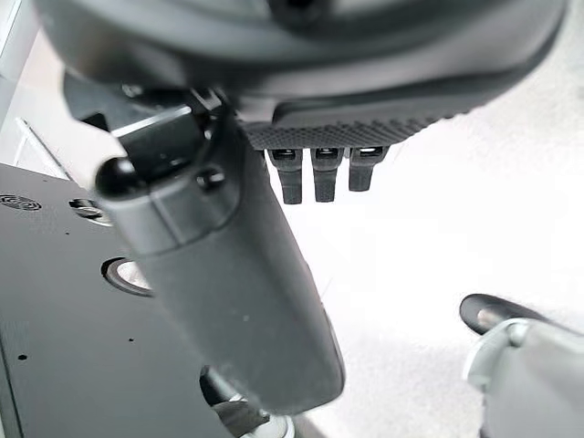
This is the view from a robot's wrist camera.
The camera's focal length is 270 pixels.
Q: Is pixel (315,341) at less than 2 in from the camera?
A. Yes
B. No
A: B.
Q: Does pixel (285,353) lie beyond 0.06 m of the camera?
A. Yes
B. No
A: A.
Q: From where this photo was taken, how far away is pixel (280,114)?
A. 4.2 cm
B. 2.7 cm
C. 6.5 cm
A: C.
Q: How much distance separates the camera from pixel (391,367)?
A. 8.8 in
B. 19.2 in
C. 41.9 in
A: B.
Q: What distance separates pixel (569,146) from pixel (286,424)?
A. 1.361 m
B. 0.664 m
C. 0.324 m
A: B.
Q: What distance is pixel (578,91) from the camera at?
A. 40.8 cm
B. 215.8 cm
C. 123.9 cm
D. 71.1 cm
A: A.
